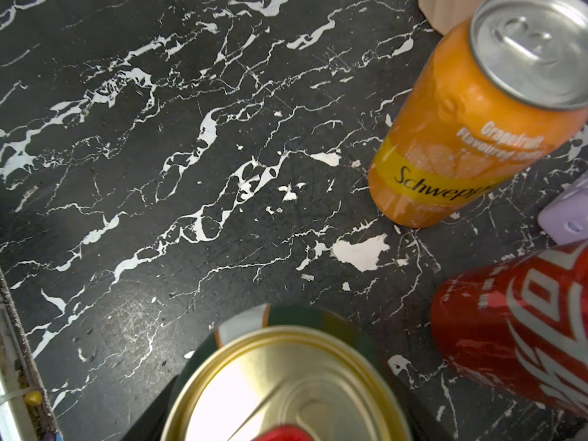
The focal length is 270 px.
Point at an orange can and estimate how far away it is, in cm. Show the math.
Location: (518, 73)
Endpoints: (435, 48), (532, 162)
Span in pixels = sqrt((532 - 435)^2 + (162 - 48)^2) = 150 px
True span: about 6.0 cm
Depth = focal length * true span / span in pixels = 270 * 6.0 / 150 = 10.8 cm
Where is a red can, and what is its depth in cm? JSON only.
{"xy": [564, 325], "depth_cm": 9.6}
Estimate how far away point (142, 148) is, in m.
0.221
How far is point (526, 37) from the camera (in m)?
0.106
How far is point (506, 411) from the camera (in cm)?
17.2
